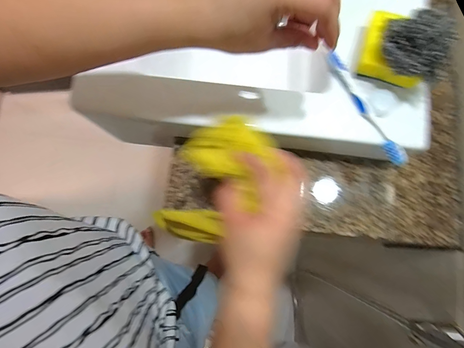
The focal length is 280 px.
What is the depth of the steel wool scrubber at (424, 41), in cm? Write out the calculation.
Edge pixels: (383, 38), (457, 38)
Physical span parallel to the image plane ≈ 8.0 cm
Apparent span = 457 - 383 = 74 px
Depth = focal length * physical span / apparent span = 280 * 8.0 / 74 = 30.3 cm
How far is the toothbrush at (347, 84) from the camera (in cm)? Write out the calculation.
Edge pixels: (326, 53), (403, 164)
Physical span parallel to the image plane ≈ 16.9 cm
Apparent span = sqrt((403 - 326)^2 + (164 - 53)^2) = 135 px
Depth = focal length * physical span / apparent span = 280 * 16.9 / 135 = 35.1 cm
